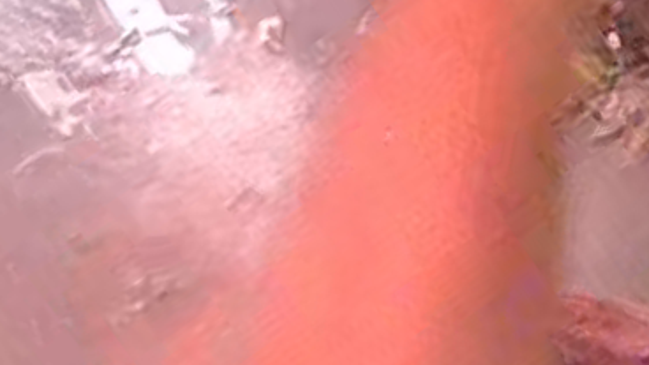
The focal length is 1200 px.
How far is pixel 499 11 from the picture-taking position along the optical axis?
0.96m

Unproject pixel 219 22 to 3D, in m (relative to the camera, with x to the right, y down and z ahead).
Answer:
(-0.084, -0.130, 0.987)

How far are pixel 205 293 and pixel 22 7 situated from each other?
0.958 ft

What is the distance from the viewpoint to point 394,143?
3.150ft

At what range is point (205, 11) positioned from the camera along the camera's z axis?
992 millimetres

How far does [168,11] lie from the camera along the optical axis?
99.0 cm

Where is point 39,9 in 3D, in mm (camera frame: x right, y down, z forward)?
(-229, -140, 1008)

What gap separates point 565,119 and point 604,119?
0.103ft

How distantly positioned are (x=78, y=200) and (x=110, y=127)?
2.44 inches

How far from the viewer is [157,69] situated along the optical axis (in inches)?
38.21

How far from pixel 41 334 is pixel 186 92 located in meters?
0.21

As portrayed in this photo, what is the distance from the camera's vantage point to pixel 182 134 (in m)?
0.95

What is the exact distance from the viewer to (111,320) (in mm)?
908

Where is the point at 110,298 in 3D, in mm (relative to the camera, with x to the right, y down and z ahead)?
(-158, 87, 914)

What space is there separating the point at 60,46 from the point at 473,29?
331mm

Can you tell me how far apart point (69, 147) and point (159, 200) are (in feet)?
0.27

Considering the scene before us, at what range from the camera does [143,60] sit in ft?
3.20

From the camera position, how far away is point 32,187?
0.94 meters
